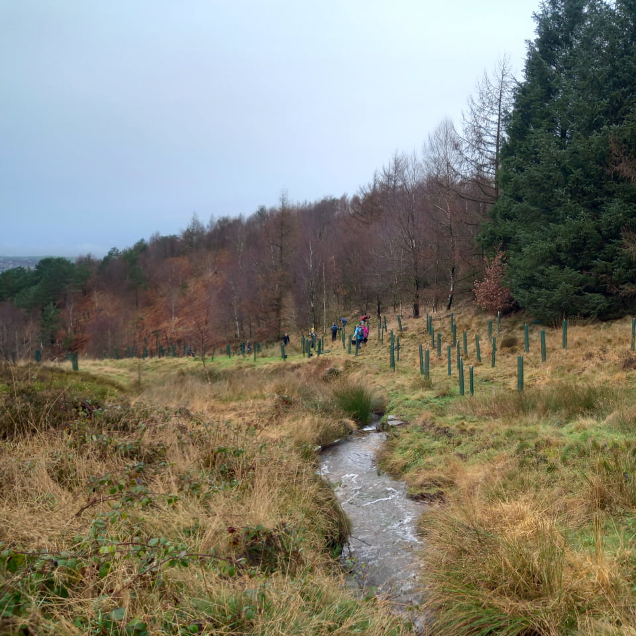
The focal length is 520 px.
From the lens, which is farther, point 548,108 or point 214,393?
point 548,108

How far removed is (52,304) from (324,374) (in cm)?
5018

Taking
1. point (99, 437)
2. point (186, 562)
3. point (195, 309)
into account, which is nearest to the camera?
point (186, 562)

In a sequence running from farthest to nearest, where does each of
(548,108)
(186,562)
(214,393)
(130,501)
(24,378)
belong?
(548,108)
(214,393)
(24,378)
(130,501)
(186,562)

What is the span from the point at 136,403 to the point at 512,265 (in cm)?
1696

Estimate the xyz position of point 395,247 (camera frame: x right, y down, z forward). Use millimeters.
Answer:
(4508, -4121, 30250)

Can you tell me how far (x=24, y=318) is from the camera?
52750 mm

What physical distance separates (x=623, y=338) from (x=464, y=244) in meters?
13.3

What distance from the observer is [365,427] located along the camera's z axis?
11.1 m

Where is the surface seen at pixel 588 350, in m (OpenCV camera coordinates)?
(7.36, 0.87, 14.09)

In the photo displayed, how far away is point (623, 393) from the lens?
8641 mm

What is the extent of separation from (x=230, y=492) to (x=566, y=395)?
21.0ft

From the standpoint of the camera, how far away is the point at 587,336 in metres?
15.4

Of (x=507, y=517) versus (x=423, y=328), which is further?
(x=423, y=328)

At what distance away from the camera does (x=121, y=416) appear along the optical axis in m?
7.23

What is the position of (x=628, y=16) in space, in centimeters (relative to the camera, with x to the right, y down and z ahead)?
(1033, -1004, 1723)

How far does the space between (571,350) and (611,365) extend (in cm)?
266

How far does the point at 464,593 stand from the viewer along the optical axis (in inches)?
148

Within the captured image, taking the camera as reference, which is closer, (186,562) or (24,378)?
(186,562)

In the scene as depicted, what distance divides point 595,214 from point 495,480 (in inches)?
569

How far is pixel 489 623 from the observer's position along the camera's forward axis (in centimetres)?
353

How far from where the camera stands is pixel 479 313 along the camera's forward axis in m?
23.6

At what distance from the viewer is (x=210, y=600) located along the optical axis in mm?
3365
